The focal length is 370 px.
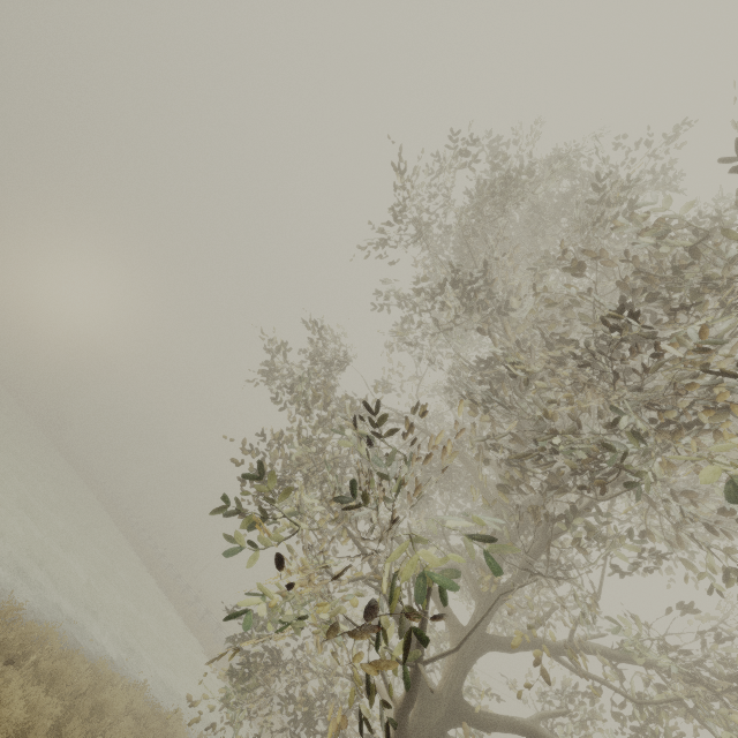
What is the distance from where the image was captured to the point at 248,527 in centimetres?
343

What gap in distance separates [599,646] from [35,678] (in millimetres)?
10299

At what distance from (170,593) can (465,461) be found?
30.1 m

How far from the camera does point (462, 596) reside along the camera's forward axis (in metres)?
12.1

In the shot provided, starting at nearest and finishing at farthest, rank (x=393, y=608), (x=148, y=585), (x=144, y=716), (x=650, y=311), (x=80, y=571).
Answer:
(x=393, y=608), (x=650, y=311), (x=144, y=716), (x=80, y=571), (x=148, y=585)

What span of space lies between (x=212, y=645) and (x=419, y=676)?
29.0m

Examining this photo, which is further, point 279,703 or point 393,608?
point 279,703

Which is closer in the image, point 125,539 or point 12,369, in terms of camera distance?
point 125,539

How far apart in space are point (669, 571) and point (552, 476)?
5.63m

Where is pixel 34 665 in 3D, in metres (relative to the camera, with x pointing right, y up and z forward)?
(-6.69, -5.93, 7.37)

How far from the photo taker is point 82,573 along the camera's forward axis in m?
16.8

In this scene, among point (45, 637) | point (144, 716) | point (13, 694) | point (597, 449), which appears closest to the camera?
point (597, 449)

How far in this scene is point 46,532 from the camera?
57.6ft

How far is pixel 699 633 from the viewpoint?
553 cm

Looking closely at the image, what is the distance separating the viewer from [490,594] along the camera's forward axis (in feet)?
21.7

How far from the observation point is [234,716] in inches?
273

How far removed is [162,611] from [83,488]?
76.8ft

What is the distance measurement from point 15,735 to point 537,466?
28.0 feet

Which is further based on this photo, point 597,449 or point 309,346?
point 309,346

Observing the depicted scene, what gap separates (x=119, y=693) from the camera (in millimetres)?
7715

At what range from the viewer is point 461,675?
19.2 feet
